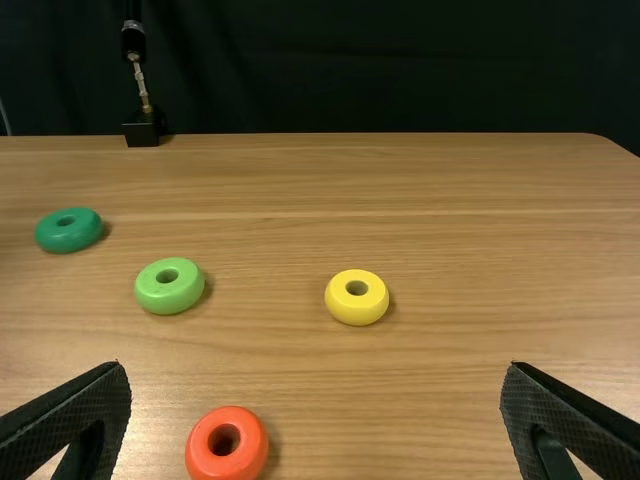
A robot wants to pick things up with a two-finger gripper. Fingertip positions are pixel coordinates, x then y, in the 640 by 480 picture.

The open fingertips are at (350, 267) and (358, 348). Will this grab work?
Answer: Yes

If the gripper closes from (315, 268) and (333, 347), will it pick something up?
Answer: No

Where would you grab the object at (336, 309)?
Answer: [[312, 299], [400, 309]]

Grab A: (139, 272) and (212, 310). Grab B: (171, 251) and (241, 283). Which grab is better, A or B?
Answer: A

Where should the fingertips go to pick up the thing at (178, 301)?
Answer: [[124, 307], [217, 278]]

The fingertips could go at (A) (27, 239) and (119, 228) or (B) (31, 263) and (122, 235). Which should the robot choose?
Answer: A

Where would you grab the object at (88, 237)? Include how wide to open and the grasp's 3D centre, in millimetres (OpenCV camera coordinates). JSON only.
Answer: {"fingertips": [[27, 250], [113, 221]], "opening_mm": 79, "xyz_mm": [-237, -6, 379]}

